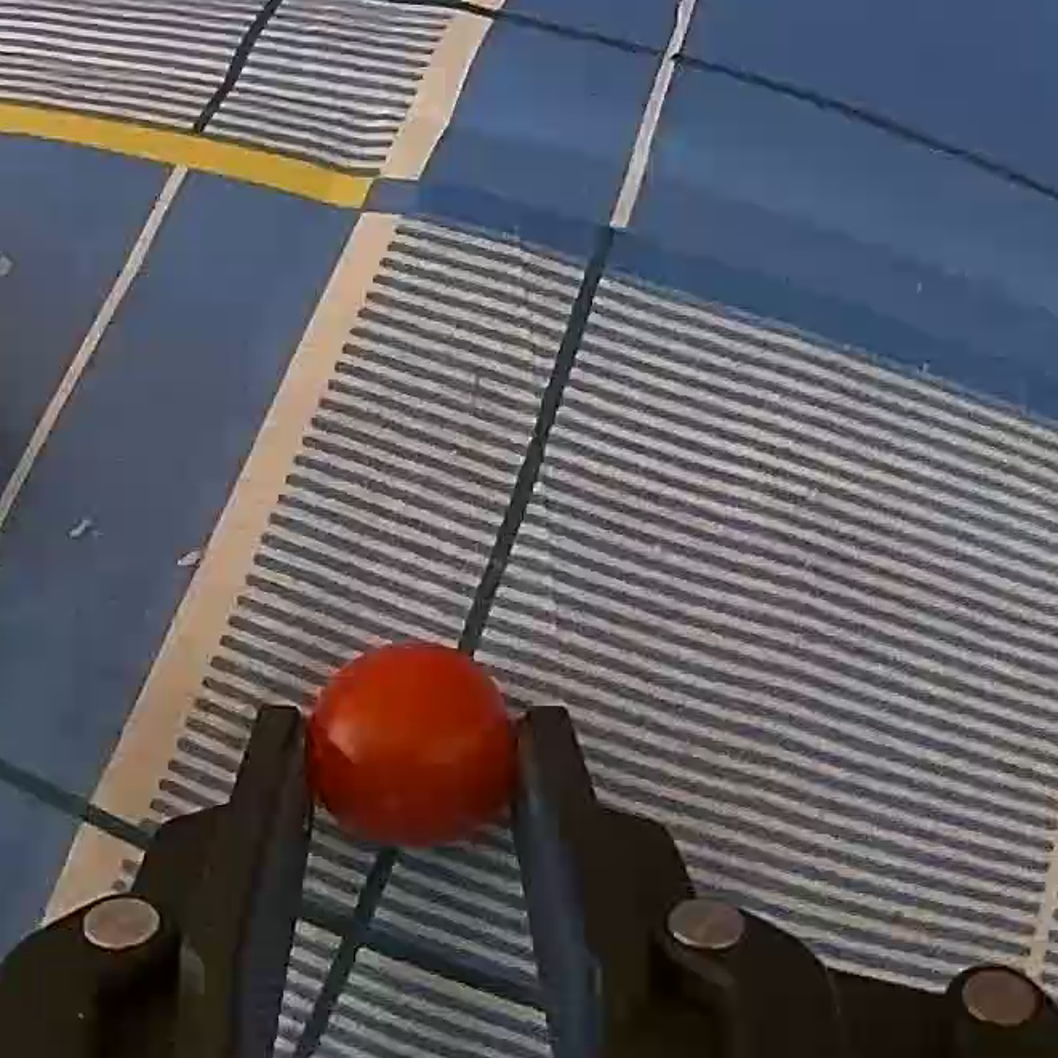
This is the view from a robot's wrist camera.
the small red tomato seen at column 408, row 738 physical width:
2.5 centimeters
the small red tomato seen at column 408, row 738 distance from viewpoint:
11.2 centimeters
